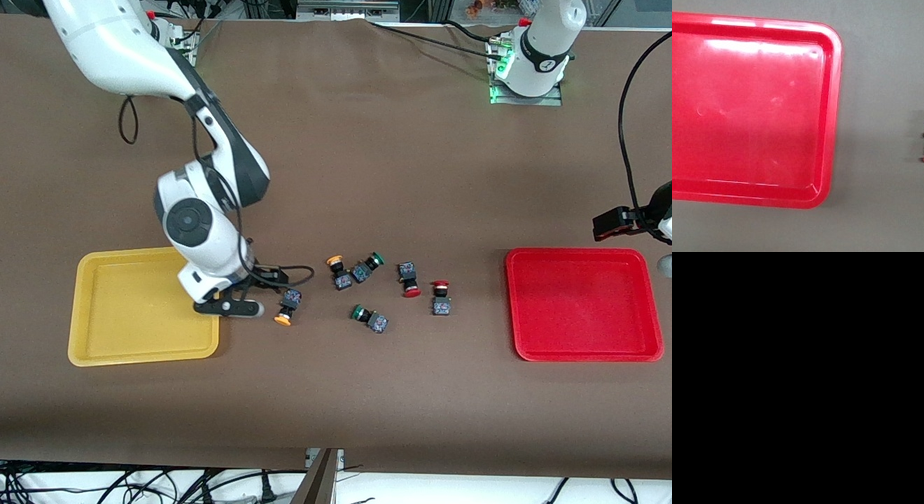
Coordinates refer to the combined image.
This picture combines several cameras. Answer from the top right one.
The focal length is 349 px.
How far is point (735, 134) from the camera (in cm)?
52.3
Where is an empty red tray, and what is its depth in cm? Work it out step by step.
Pixel: (721, 191)
Opposite edges: (709, 201), (723, 15)
Span in the image = √((723 − 709)² + (201 − 15)²) = 187 px
Physical span ≈ 26.4 cm
Depth = focal length × physical span / span in the image = 349 × 26.4 / 187 = 49.3 cm
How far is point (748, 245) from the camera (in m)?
0.571
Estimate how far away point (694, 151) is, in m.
0.530
